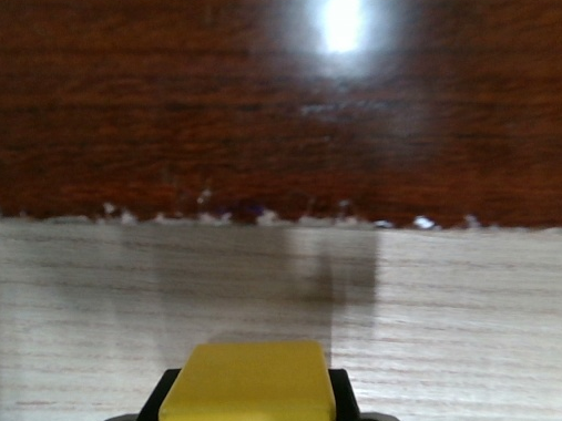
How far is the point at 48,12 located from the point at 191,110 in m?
0.029

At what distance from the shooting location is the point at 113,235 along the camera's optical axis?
161 mm

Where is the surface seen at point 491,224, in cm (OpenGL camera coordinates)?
(3.7, -0.2, -7.6)

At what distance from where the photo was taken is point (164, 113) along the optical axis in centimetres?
7.4

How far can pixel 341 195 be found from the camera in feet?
0.246

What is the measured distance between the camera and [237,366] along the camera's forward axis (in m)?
0.139

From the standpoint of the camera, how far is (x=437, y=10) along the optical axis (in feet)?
0.245

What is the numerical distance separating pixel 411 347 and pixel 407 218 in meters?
0.110

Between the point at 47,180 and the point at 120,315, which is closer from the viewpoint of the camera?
the point at 47,180

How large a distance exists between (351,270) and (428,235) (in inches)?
1.28

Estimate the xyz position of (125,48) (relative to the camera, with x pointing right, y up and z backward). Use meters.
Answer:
(-0.026, 0.027, -0.074)

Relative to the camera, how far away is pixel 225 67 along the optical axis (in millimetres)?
74

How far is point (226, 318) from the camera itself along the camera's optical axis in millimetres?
164

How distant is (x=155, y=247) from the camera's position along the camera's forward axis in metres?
0.162

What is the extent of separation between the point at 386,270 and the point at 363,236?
0.016 metres

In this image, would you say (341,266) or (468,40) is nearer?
(468,40)

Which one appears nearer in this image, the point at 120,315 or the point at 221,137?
the point at 221,137

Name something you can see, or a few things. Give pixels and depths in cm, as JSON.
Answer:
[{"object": "small bright yellow cube", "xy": [246, 414], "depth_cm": 11.3}]
